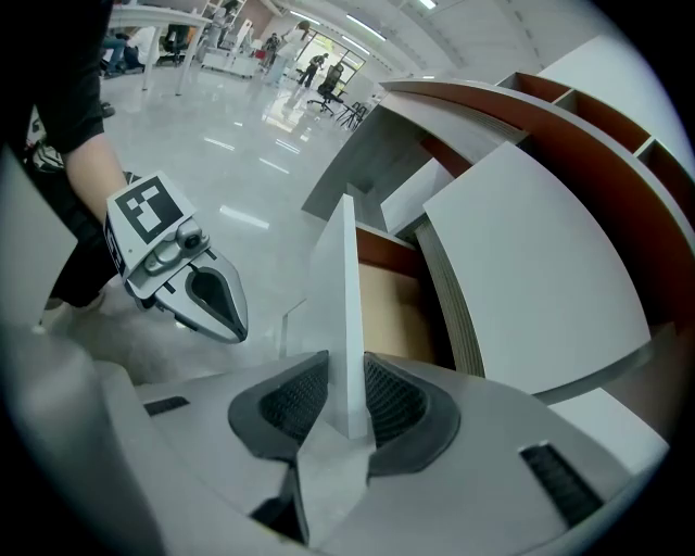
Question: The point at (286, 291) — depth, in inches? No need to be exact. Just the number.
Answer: 24

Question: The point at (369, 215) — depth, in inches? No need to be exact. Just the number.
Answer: 27

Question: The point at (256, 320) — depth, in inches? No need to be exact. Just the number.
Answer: 19

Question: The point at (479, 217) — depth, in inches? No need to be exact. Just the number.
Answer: 5

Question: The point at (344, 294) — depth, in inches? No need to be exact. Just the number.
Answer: 5

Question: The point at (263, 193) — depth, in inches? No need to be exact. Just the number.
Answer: 31

